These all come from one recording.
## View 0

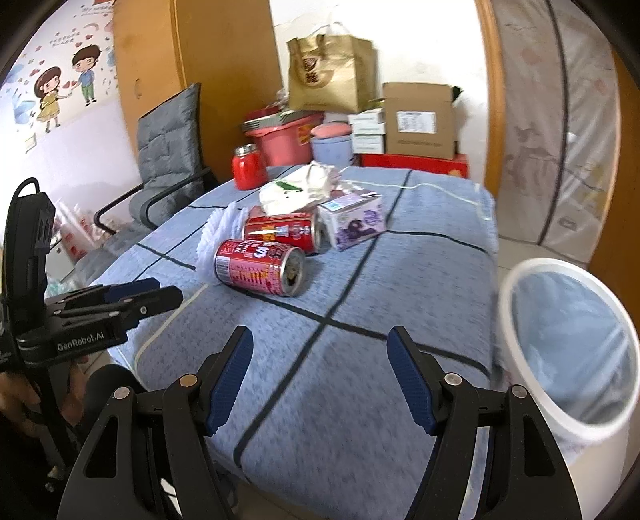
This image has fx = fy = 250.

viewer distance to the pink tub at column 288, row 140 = 85.7cm
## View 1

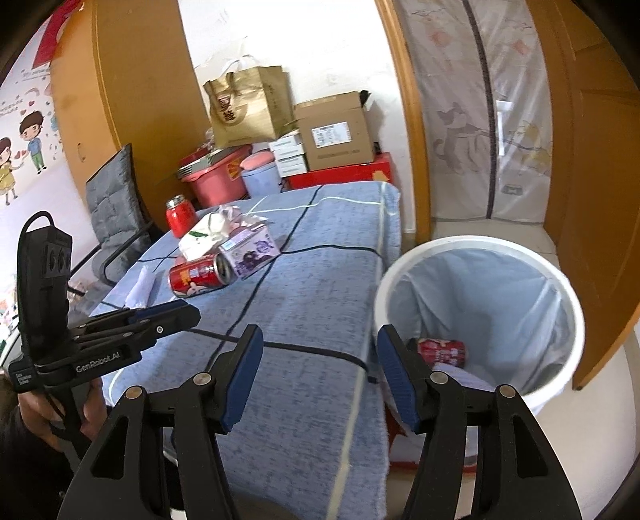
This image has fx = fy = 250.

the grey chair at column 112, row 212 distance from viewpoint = 62.4cm
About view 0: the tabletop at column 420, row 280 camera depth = 23.0cm
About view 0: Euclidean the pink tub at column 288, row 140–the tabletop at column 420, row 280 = 83.5cm
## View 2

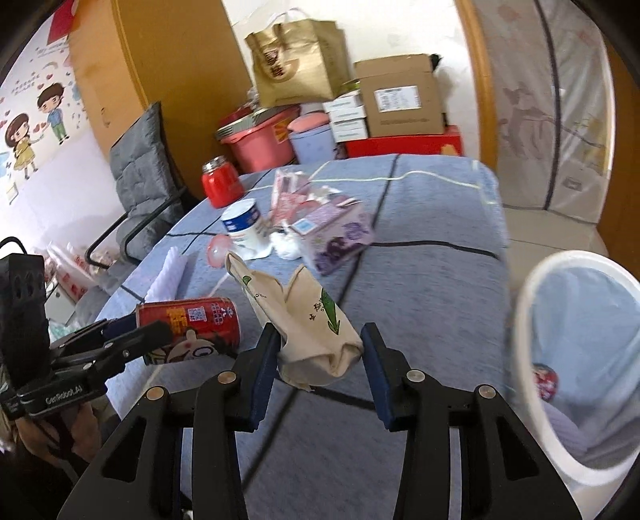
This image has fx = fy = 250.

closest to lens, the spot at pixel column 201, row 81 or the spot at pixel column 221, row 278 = The spot at pixel column 221, row 278
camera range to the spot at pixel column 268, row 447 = 13.3cm
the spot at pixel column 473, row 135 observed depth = 66.0cm
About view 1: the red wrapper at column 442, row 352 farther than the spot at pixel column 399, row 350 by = 20.0cm
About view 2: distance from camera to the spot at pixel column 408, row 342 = 16.6cm
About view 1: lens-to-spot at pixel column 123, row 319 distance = 17.1cm
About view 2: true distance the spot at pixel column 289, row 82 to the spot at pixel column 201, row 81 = 39.5cm
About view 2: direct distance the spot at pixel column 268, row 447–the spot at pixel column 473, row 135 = 100.1cm
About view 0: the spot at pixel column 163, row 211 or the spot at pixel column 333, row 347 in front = The spot at pixel column 333, row 347
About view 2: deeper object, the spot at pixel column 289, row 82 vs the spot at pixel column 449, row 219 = The spot at pixel column 289, row 82
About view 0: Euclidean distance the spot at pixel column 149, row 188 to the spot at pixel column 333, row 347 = 91.2cm
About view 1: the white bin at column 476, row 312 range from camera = 30.5cm
